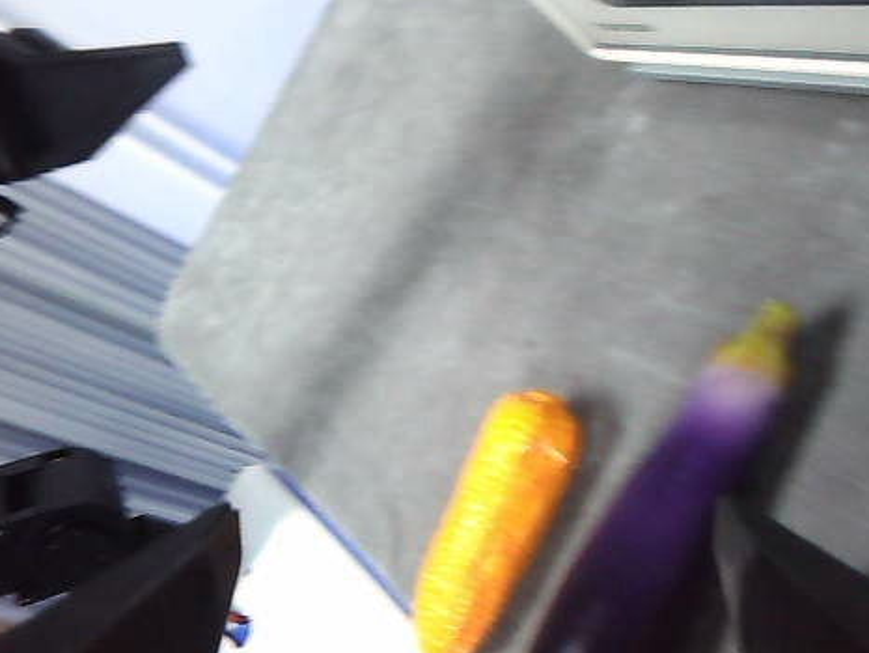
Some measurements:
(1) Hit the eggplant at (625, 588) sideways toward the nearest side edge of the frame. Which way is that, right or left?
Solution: Right
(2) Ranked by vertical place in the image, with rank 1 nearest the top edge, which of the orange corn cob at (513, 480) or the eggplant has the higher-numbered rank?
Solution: The eggplant
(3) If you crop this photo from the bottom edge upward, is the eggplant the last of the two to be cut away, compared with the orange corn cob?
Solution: No
